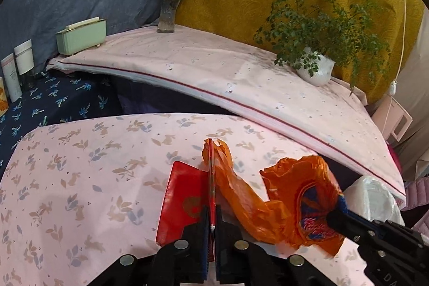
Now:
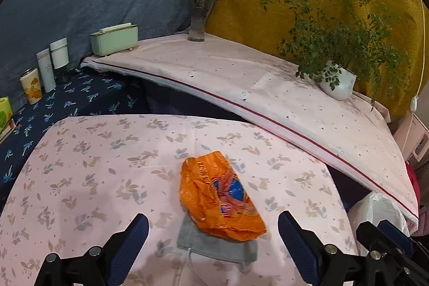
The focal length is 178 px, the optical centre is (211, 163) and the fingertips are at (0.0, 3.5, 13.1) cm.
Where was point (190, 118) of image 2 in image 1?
[174, 115]
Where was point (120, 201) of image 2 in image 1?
[115, 224]
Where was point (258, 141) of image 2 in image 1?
[250, 135]
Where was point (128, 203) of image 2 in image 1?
[124, 226]
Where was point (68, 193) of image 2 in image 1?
[51, 221]
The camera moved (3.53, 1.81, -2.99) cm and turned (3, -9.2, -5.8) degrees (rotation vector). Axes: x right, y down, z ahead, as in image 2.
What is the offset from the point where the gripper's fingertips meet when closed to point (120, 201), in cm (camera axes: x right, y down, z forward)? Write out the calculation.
Same point in image 1: (115, 224)
Lens distortion: too large to triangulate
Estimated depth: about 21.8 cm
Right of the camera: about -12.6 cm
Down from the camera: about 5.2 cm
Offset = (right, down, depth) - fingertips = (-12.6, 5.2, 21.8) - (0.0, 3.5, 13.1) = (-12.6, 1.7, 8.7) cm
Would the fingertips close on that exact spot? no
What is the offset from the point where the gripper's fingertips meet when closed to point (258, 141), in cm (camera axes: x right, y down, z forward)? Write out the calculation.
Same point in image 1: (250, 135)
Lens distortion: small
Without the rotation = (250, 135) rotated by (-3, 9.2, 5.8) degrees = (283, 149)
Parallax in x = 283 - 258 = 25 px
Pixels from centre = 283 - 211 = 72 px
Depth = (focal length * move right - pixels from centre * move ahead) / parallax = (178 * 3.53 - 72 * (-2.99)) / 25 = (628.34 - (-215.28)) / 25 = 843.62 / 25 = 33.7 cm
Right of the camera: about 9.0 cm
Down from the camera: about -4.4 cm
Offset = (right, down, depth) - fingertips = (9.0, -4.4, 33.7) - (0.0, 3.5, 13.1) = (9.0, -7.9, 20.6) cm
Would the fingertips close on that exact spot? no
